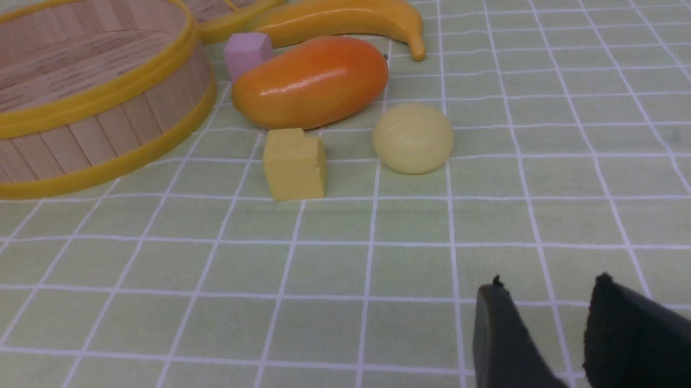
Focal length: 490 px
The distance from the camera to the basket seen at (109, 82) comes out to 33.4 cm.
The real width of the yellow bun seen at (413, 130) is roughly 5.4 cm.
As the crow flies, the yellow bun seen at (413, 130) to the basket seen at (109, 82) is 20.9 cm.
